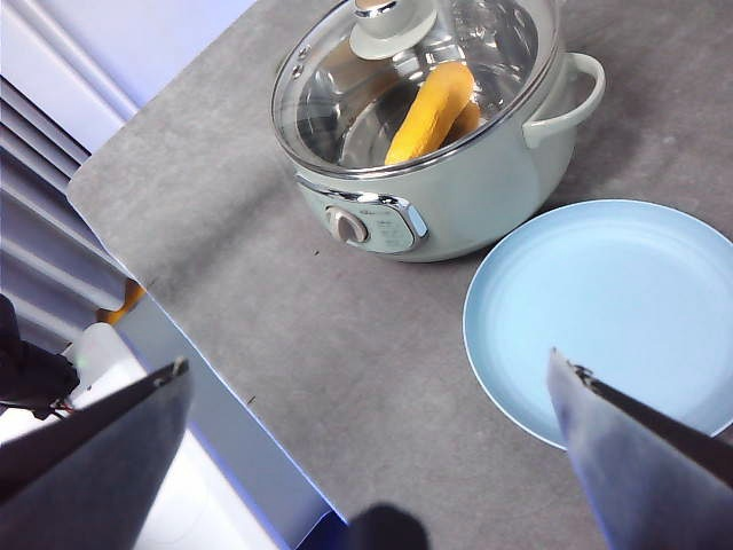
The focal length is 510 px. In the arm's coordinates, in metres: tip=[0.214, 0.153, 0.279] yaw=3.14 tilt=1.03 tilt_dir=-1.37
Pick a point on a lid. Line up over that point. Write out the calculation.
Lid: at (457, 47)
Going straight down, the gripper lands at: (499, 540)
Offset right in the image ≈ 0.027 m, after correcting for the viewing angle (in raw pixels, the point is left of the landing spot)
Offset up in the image ≈ 0.390 m
Image right, in the arm's axes = (cos(yaw), sin(yaw)) = (cos(3.14), sin(3.14)) = (-1.000, 0.002)
Image up, in the arm's axes = (-sin(yaw), cos(yaw)) = (-0.002, -1.000)
Move = offset right × image right + offset up × image up = 0.027 × (-1.000, 0.002) + 0.390 × (-0.002, -1.000) = (-0.028, -0.390) m
Goal = tip + move = (0.214, 0.153) + (-0.028, -0.390) = (0.186, -0.237) m
Distance to move = √((-0.028)² + (-0.390)²) = 0.391 m
Already lined up (within 0.02 m)? 0.391 ≥ 0.02, so no
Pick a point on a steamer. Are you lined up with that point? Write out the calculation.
Steamer: at (457, 195)
Going straight down, the gripper lands at: (499, 540)
Offset right in the image ≈ 0.011 m, after correcting for the viewing angle (in raw pixels, the point is left of the landing spot)
Offset up in the image ≈ 0.211 m
Image right, in the arm's axes = (cos(yaw), sin(yaw)) = (cos(3.14), sin(3.14)) = (-1.000, 0.002)
Image up, in the arm's axes = (-sin(yaw), cos(yaw)) = (-0.002, -1.000)
Move = offset right × image right + offset up × image up = 0.011 × (-1.000, 0.002) + 0.211 × (-0.002, -1.000) = (-0.011, -0.211) m
Goal = tip + move = (0.214, 0.153) + (-0.011, -0.211) = (0.203, -0.058) m
Distance to move = √((-0.011)² + (-0.211)²) = 0.211 m
Lined up (within 0.02 m)? 0.211 ≥ 0.02, so no
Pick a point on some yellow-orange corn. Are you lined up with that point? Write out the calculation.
Yellow-orange corn: at (430, 115)
Going straight down, the gripper lands at: (499, 540)
Offset right in the image ≈ -0.004 m
Offset up in the image ≈ 0.313 m
Image right, in the arm's axes = (cos(yaw), sin(yaw)) = (cos(3.14), sin(3.14)) = (-1.000, 0.002)
Image up, in the arm's axes = (-sin(yaw), cos(yaw)) = (-0.002, -1.000)
Move = offset right × image right + offset up × image up = -0.004 × (-1.000, 0.002) + 0.313 × (-0.002, -1.000) = (0.003, -0.313) m
Goal = tip + move = (0.214, 0.153) + (0.003, -0.313) = (0.217, -0.160) m
Distance to move = √(0.003² + (-0.313)²) = 0.313 m
Lined up (within 0.02 m)? 0.313 ≥ 0.02, so no
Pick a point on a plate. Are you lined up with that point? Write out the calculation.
Plate: at (607, 321)
Going straight down, the gripper lands at: (499, 540)
Offset right in the image ≈ 0.100 m
Offset up in the image ≈ 0.138 m
Image right, in the arm's axes = (cos(yaw), sin(yaw)) = (cos(3.14), sin(3.14)) = (-1.000, 0.002)
Image up, in the arm's axes = (-sin(yaw), cos(yaw)) = (-0.002, -1.000)
Move = offset right × image right + offset up × image up = 0.100 × (-1.000, 0.002) + 0.138 × (-0.002, -1.000) = (-0.100, -0.138) m
Goal = tip + move = (0.214, 0.153) + (-0.100, -0.138) = (0.114, 0.015) m
Distance to move = √((-0.100)² + (-0.138)²) = 0.170 m
Lined up (within 0.02 m)? 0.170 ≥ 0.02, so no
